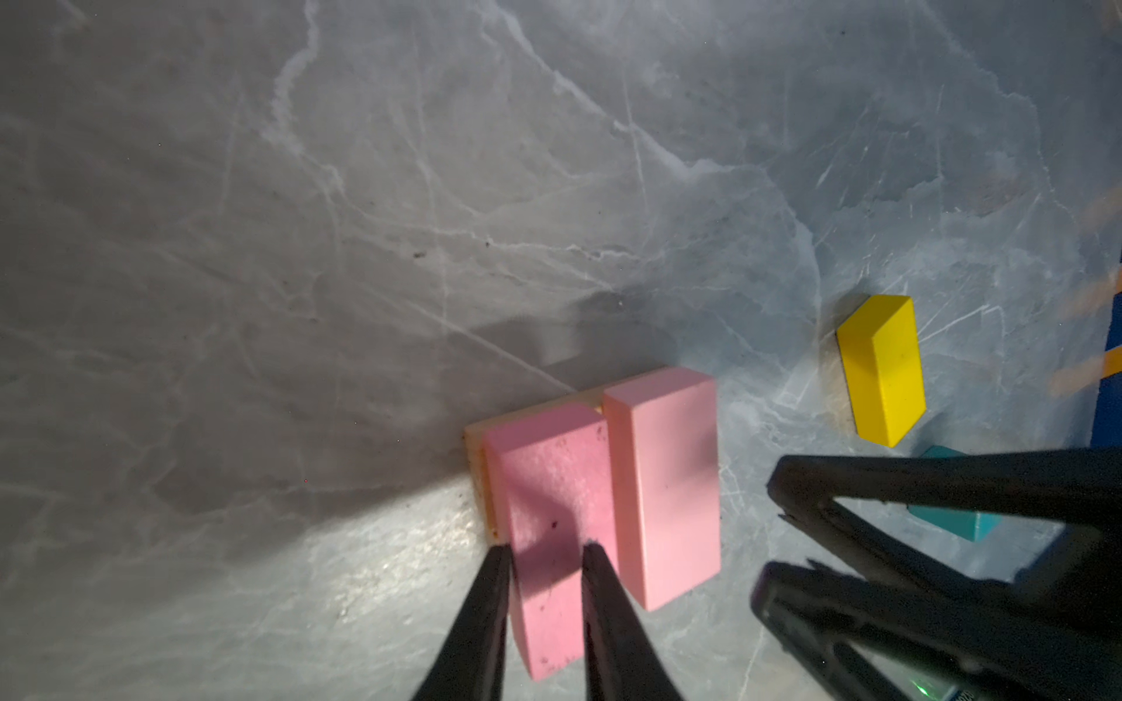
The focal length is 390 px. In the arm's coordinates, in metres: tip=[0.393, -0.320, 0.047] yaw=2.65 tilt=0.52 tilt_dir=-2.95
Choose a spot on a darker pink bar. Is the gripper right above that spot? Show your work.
Darker pink bar: at (547, 474)
Spot straight below the gripper: (539, 563)
Gap right in the image ≈ 0.003 m
Gap up in the image ≈ 0.021 m
Image right, in the arm's axes = (cos(yaw), sin(yaw)) = (cos(2.65), sin(2.65)) = (-0.882, 0.472)
Image up, in the arm's axes = (-sin(yaw), cos(yaw)) = (-0.472, -0.882)
Move = gap right × image right + gap up × image up = 0.003 × (-0.882, 0.472) + 0.021 × (-0.472, -0.882) = (-0.013, -0.017) m
Target = tip + move = (0.393, -0.320) + (-0.013, -0.017) = (0.380, -0.337) m
Distance to move = √((-0.013)² + (-0.017)²) = 0.021 m
Lined up (within 0.02 m)? 0.021 ≥ 0.02, so no
